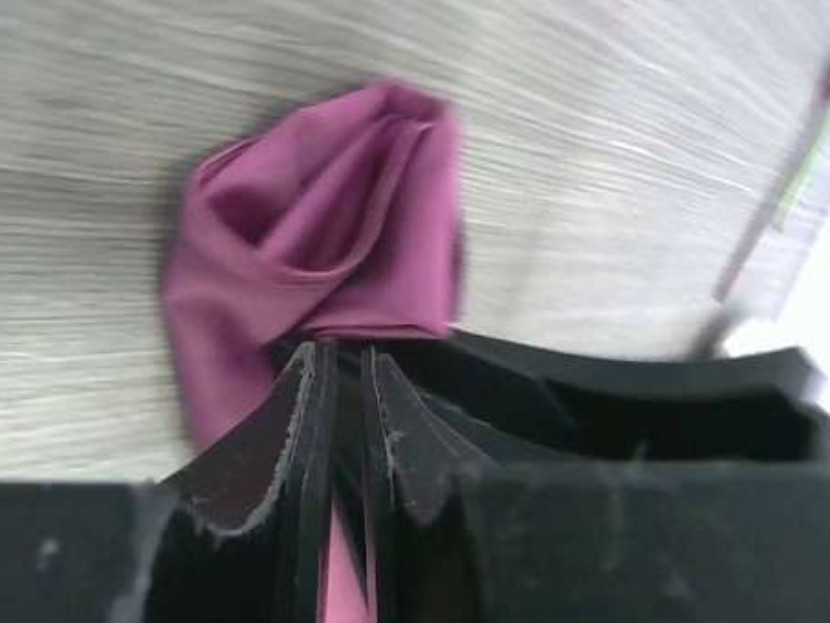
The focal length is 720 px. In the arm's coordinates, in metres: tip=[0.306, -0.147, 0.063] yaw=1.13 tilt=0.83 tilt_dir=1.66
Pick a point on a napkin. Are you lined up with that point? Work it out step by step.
Napkin: pixel (323, 220)
Where the gripper would land if it went straight down: (239, 292)
Offset right in the image ≈ 0.024 m
Offset up in the image ≈ 0.012 m
Image right, in the arm's axes = (cos(yaw), sin(yaw)) = (cos(1.13), sin(1.13)) = (0.427, 0.904)
Image up, in the arm's axes = (-sin(yaw), cos(yaw)) = (-0.904, 0.427)
Move = offset right × image right + offset up × image up = 0.024 × (0.427, 0.904) + 0.012 × (-0.904, 0.427) = (-0.001, 0.027) m
Target = tip + move = (0.306, -0.147) + (-0.001, 0.027) = (0.305, -0.120) m
Length of the move = √((-0.001)² + 0.027²) = 0.027 m
Lined up (within 0.02 m)? 0.027 ≥ 0.02, so no
